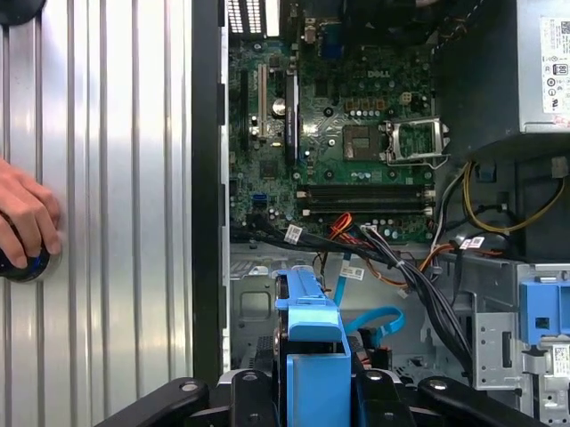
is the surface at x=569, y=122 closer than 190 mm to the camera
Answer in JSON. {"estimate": false}
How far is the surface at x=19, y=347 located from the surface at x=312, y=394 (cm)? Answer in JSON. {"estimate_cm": 47.2}
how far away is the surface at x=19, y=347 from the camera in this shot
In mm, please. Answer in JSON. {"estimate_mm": 428}
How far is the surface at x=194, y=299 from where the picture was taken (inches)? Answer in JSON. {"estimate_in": 10.1}
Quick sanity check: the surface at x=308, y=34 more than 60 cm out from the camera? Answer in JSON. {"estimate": false}
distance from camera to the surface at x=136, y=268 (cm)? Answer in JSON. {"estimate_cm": 43.1}
